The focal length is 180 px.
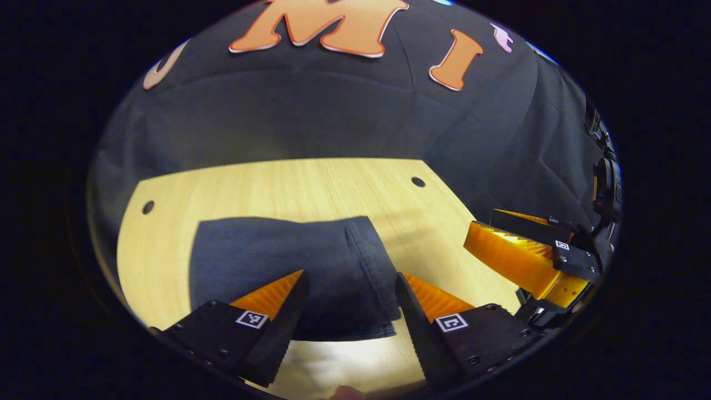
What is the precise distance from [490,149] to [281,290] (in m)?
0.976

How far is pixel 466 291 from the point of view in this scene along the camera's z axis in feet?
1.058

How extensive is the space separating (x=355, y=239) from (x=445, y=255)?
24.0 centimetres

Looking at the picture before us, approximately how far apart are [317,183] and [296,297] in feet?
1.304

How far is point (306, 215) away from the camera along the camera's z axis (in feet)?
1.296

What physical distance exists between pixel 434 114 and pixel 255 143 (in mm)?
581

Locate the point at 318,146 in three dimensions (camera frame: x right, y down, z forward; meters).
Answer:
(-0.117, -0.204, 0.517)

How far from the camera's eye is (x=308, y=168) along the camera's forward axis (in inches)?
20.28

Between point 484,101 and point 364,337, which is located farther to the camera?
point 484,101

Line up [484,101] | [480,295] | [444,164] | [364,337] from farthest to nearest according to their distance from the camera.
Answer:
[444,164]
[484,101]
[480,295]
[364,337]

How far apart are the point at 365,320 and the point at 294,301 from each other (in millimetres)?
198

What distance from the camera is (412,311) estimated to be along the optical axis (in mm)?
96

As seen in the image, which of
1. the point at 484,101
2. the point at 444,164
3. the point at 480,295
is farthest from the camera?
the point at 444,164

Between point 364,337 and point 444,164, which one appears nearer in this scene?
point 364,337

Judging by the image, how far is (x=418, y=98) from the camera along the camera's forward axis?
1.404 ft

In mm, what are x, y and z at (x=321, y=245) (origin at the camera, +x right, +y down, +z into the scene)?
(-66, 91, 332)

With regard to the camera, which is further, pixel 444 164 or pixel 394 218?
pixel 444 164

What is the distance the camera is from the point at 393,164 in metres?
0.649

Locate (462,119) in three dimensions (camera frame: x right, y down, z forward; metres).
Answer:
(0.410, -0.368, 0.515)

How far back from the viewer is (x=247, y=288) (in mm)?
235

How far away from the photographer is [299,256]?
30.5 cm

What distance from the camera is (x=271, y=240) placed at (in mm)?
315

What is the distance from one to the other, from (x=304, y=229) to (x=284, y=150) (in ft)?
0.985
